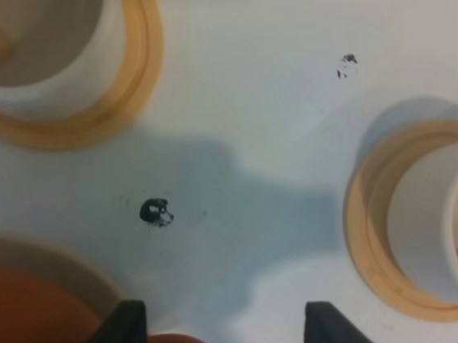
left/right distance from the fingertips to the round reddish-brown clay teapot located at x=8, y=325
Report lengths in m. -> It's 0.052 m left.
